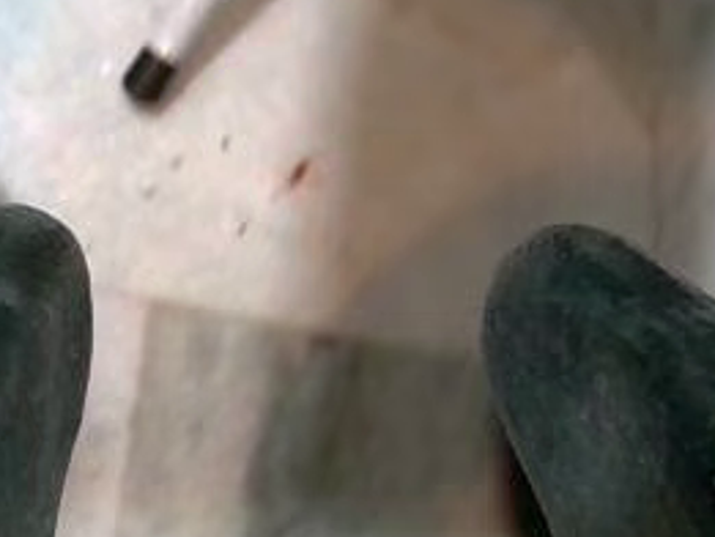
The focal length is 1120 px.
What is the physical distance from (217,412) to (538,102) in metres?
0.294

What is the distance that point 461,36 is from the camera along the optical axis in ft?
2.452

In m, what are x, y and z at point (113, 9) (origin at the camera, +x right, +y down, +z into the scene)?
(-0.157, -0.167, 0.693)

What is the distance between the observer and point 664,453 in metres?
0.073

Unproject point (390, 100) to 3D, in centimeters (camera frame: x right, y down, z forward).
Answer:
(2.0, -11.1, 72.7)

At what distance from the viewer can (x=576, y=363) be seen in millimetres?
88

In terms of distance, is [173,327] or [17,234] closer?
[17,234]

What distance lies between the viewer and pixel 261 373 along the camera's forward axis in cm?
68.3

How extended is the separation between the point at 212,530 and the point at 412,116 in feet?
0.947

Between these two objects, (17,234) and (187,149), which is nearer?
(17,234)

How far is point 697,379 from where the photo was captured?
74 millimetres

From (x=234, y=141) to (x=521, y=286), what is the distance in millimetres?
612

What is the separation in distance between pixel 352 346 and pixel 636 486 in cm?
62.2

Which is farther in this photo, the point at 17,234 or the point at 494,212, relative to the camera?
the point at 494,212

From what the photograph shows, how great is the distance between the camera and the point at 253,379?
681mm

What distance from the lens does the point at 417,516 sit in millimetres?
691

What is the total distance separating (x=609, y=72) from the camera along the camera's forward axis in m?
0.767

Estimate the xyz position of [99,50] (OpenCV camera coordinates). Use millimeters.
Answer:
(-164, -139, 687)

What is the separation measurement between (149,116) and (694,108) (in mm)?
366

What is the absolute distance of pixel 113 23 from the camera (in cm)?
69.1
